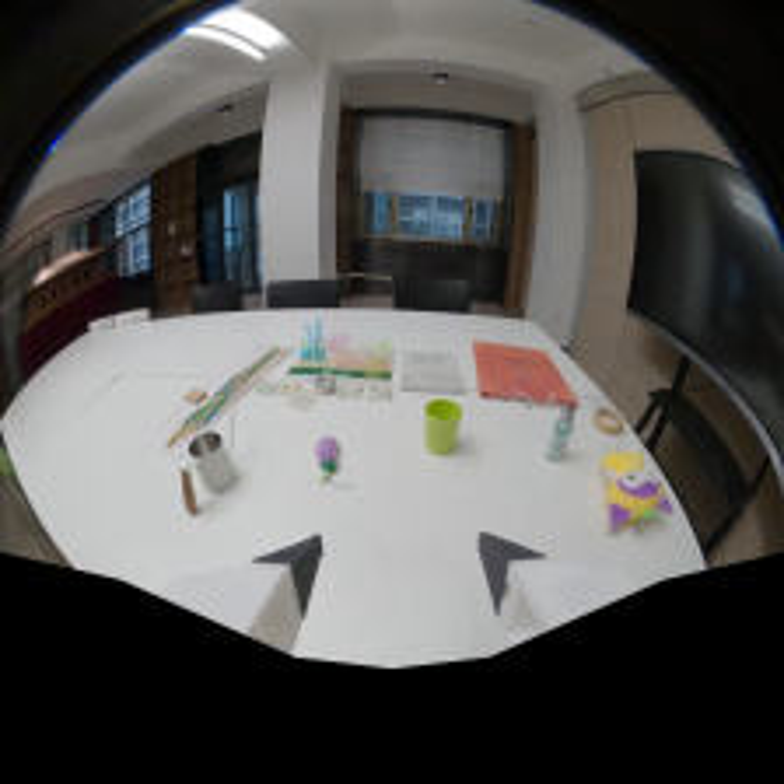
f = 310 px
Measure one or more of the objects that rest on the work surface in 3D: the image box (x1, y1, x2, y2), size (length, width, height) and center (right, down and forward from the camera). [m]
- purple eggplant toy: [315, 438, 340, 483], [0.067, 0.042, 0.027], [-0.119, 0.124, 0.561] m

